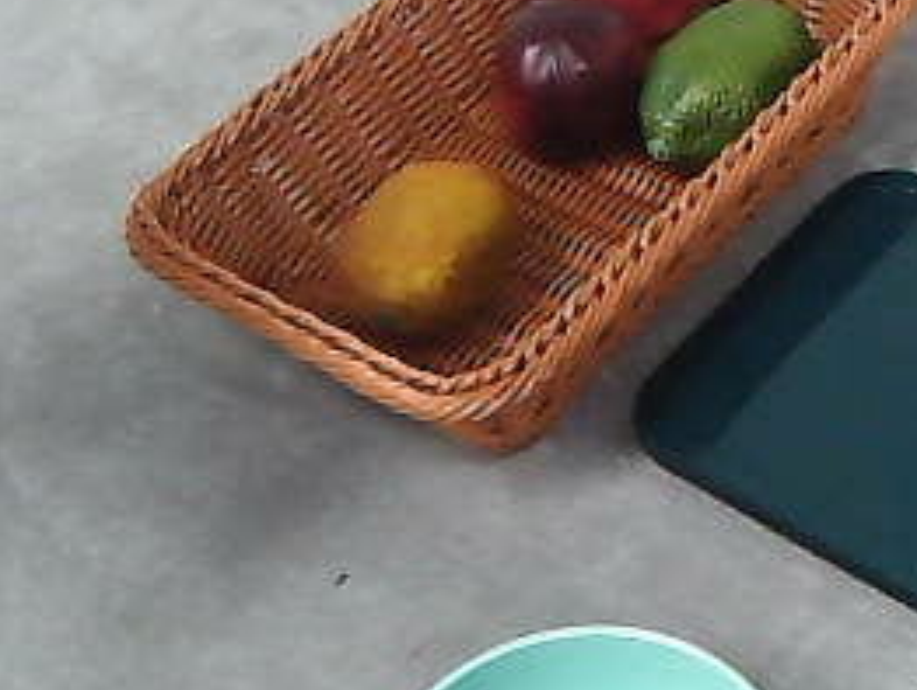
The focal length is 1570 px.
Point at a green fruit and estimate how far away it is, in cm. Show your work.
Position in the image: (747, 47)
Edges: (645, 143), (781, 7)
Span in pixels = sqrt((781 - 645)**2 + (143 - 7)**2) = 192 px
Physical span ~ 7.2 cm
Distance = focal length * physical span / span in pixels = 1570 * 7.2 / 192 = 58.9 cm
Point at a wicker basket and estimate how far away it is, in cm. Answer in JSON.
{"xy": [232, 222], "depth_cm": 59.7}
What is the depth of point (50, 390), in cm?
60.5
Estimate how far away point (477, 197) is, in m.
0.564
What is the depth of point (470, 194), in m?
0.564
